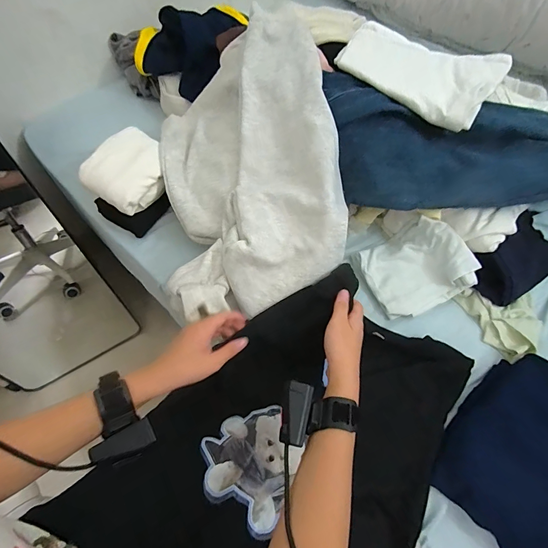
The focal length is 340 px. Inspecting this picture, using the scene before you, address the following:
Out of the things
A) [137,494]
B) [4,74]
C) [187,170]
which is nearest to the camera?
[137,494]

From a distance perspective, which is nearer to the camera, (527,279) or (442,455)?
(442,455)

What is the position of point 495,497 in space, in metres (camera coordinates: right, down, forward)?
(0.295, 0.298, 0.452)

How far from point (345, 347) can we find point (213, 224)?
1.008 ft

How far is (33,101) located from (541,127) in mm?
1246

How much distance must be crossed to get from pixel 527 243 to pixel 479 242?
12.1cm

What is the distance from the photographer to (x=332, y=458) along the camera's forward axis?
0.361m

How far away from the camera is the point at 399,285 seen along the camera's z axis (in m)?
0.602

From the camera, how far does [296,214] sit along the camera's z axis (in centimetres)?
52.7

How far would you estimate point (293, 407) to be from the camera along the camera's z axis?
1.298ft

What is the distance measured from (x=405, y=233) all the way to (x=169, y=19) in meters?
0.703

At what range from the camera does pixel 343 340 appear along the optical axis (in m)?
0.437

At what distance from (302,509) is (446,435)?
0.937 feet

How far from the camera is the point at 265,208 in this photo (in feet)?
1.787

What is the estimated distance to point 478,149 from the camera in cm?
59.3

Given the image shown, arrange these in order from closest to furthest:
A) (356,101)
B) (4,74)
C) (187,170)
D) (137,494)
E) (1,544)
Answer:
1. (1,544)
2. (137,494)
3. (356,101)
4. (187,170)
5. (4,74)

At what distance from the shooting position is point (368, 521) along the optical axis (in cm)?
48.3

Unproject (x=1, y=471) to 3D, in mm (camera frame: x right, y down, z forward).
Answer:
(-276, 200, 343)

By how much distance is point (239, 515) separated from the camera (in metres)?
0.476

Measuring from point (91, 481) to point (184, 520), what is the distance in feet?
0.476

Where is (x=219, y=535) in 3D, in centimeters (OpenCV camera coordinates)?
(-7.5, 35.7, 46.2)

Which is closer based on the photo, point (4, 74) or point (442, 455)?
point (442, 455)

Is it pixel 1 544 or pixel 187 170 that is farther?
pixel 187 170
